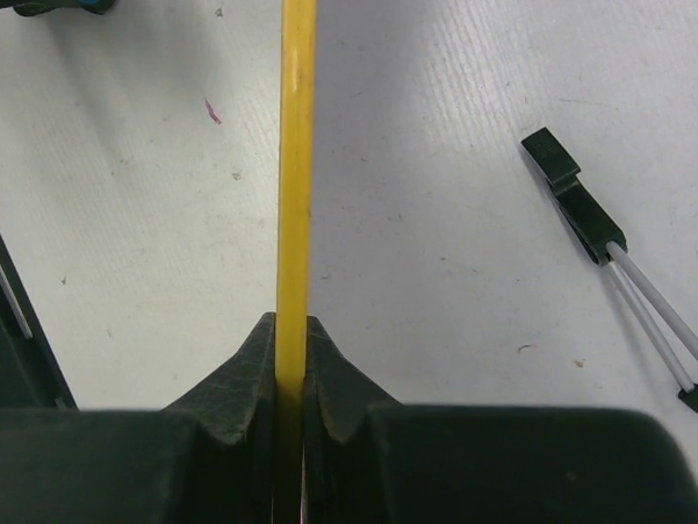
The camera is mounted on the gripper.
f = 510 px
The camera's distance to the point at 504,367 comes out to 29 cm.
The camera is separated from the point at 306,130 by 9 cm.
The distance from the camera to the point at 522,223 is 28 cm.
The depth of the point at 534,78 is 26 cm.
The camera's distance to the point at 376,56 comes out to 27 cm.
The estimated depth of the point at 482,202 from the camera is 28 cm.
